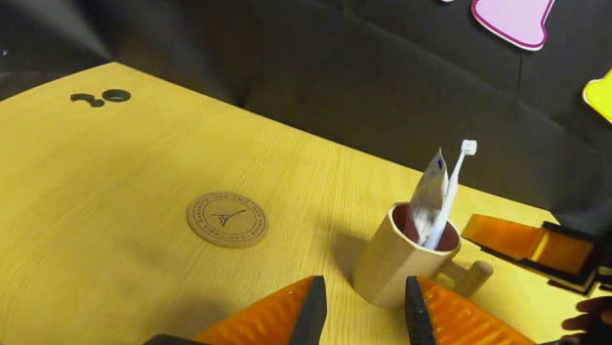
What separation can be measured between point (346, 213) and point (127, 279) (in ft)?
0.947

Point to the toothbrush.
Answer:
[453, 183]

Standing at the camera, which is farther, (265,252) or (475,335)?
(265,252)

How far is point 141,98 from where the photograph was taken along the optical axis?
48.8 cm

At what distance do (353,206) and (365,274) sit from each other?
0.522 feet

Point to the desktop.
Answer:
[71,243]

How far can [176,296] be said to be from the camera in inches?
9.20

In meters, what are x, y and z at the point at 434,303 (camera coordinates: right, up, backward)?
(0.052, -0.066, -0.117)

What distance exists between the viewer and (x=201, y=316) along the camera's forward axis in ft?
0.743

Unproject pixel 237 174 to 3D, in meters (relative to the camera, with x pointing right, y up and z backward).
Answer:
(-0.093, -0.004, -0.418)

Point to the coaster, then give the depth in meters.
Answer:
[227, 218], 0.340 meters

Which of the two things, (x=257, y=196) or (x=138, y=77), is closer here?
(x=257, y=196)

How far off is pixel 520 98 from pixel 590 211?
0.485 m

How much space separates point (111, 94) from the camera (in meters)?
0.457

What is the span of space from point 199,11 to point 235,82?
6.51 inches

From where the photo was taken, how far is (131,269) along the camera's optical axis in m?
0.238

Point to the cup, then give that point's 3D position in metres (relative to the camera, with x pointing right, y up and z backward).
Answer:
(395, 262), at (0.075, -0.091, -0.255)

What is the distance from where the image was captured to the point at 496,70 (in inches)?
16.19

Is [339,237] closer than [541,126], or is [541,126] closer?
[339,237]

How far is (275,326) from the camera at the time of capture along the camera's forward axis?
107 millimetres

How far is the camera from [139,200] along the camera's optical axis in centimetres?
31.2
